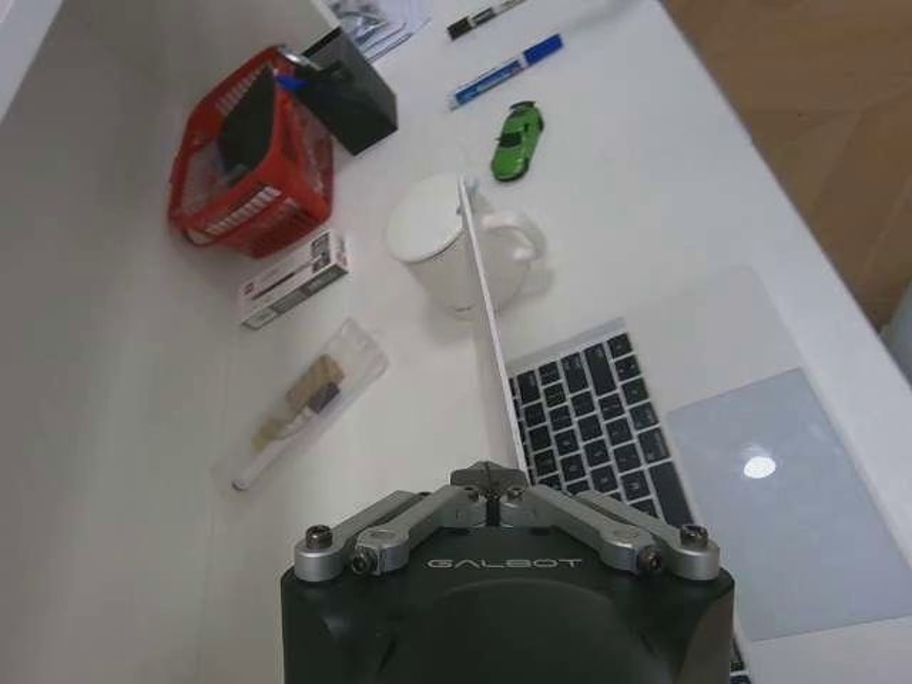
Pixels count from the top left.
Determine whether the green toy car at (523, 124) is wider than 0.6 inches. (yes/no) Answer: Yes
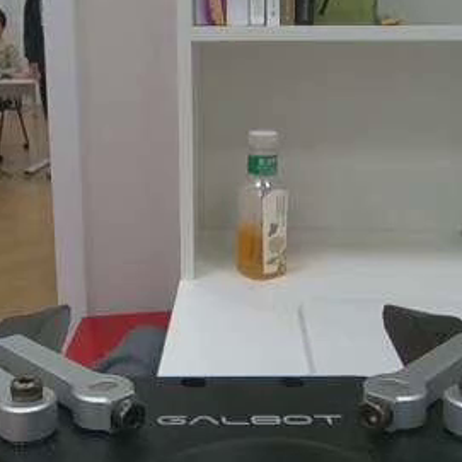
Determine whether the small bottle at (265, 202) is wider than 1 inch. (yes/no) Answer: Yes
